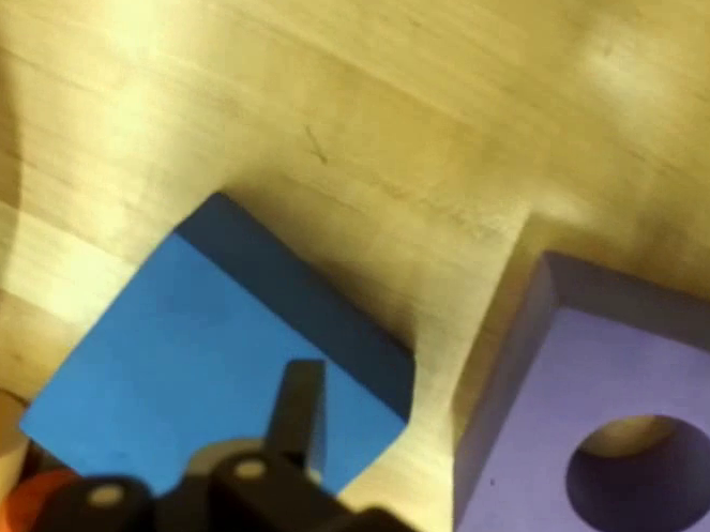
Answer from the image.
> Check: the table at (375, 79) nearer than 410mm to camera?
yes
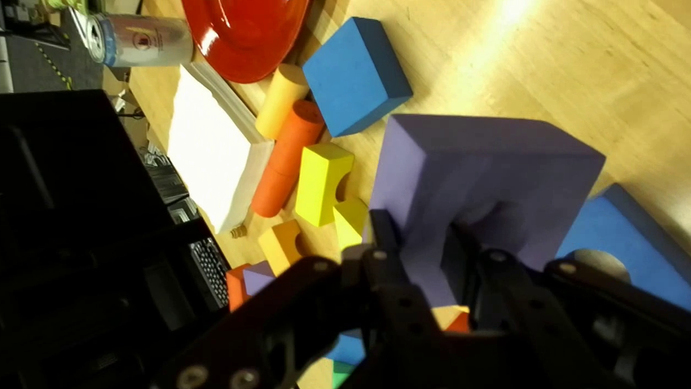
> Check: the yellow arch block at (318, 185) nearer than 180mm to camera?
no
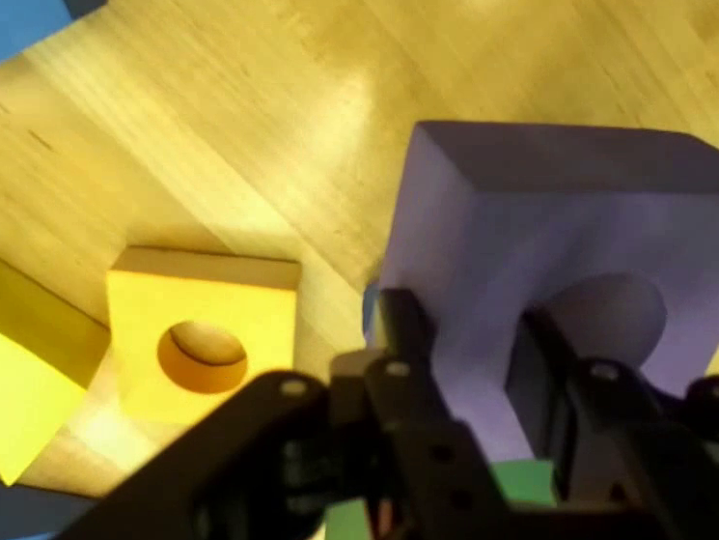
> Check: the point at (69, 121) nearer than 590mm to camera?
yes
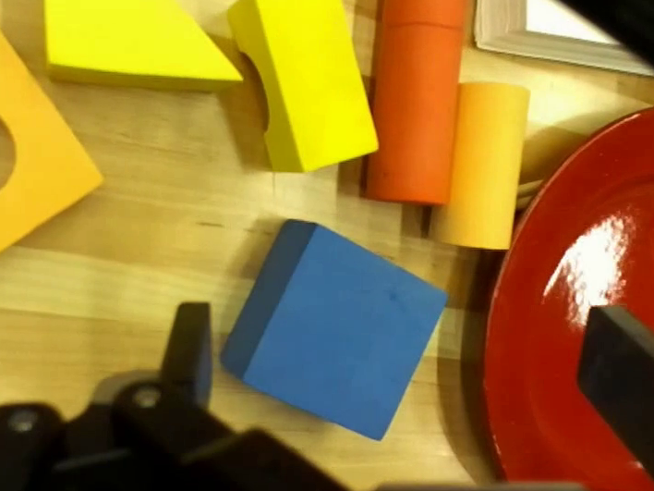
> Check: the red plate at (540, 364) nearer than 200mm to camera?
no
